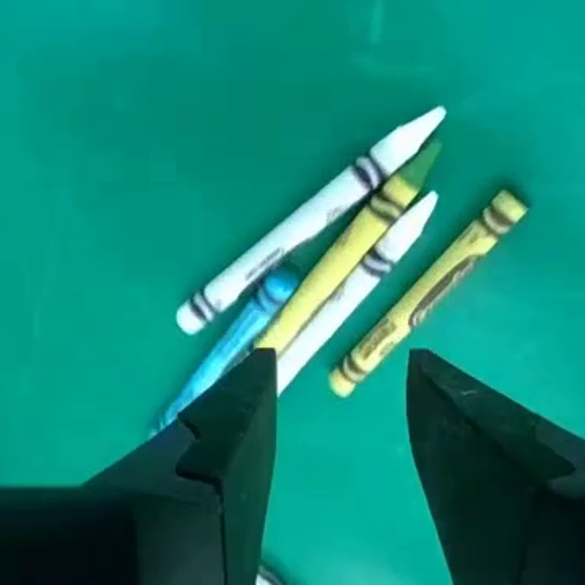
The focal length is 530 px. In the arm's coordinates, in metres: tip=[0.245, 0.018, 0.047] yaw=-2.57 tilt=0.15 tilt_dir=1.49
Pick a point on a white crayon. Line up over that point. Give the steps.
White crayon: pixel (394, 151)
Where the gripper would land: (355, 271)
Error right in the picture ~ 0.009 m
Error up in the picture ~ 0.034 m
Picture right, in the arm's axes = (cos(yaw), sin(yaw)) = (cos(-2.57), sin(-2.57)) = (-0.841, -0.541)
Picture up, in the arm's axes = (-sin(yaw), cos(yaw)) = (0.541, -0.841)
Move = error right * picture right + error up * picture up = 0.009 * (-0.841, -0.541) + 0.034 * (0.541, -0.841) = (0.011, -0.033) m
New position = tip + move = (0.245, 0.018) + (0.011, -0.033) = (0.256, -0.015) m
Distance to move = sqrt(0.011**2 + (-0.033)**2) = 0.035 m
Already lined up (within 0.02 m)? 0.035 >= 0.02, so no
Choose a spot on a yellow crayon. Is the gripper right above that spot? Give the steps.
Yellow crayon: pixel (498, 218)
Where the gripper would land: (355, 271)
Error right in the picture ~ 0.039 m
Error up in the picture ~ 0.016 m
Picture right, in the arm's axes = (cos(yaw), sin(yaw)) = (cos(-2.57), sin(-2.57)) = (-0.841, -0.541)
Picture up, in the arm's axes = (-sin(yaw), cos(yaw)) = (0.541, -0.841)
Move = error right * picture right + error up * picture up = 0.039 * (-0.841, -0.541) + 0.016 * (0.541, -0.841) = (-0.024, -0.035) m
New position = tip + move = (0.245, 0.018) + (-0.024, -0.035) = (0.221, -0.017) m
Distance to move = sqrt((-0.024)**2 + (-0.035)**2) = 0.042 m
Lined up (within 0.02 m)? 0.042 >= 0.02, so no
